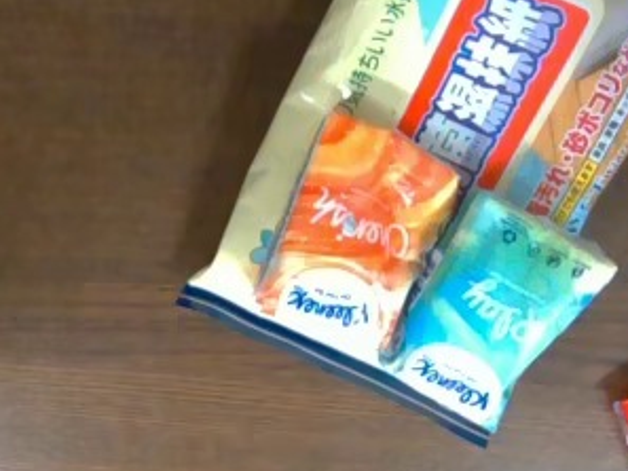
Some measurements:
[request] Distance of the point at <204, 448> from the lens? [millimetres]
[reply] 294 mm.
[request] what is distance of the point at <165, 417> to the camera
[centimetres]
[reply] 29.2 cm.
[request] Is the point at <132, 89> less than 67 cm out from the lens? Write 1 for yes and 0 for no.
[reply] 1
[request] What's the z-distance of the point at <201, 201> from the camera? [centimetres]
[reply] 29.0 cm.
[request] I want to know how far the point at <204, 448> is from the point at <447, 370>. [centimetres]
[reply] 11.6 cm.
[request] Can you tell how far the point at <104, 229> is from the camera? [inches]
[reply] 11.3 in.
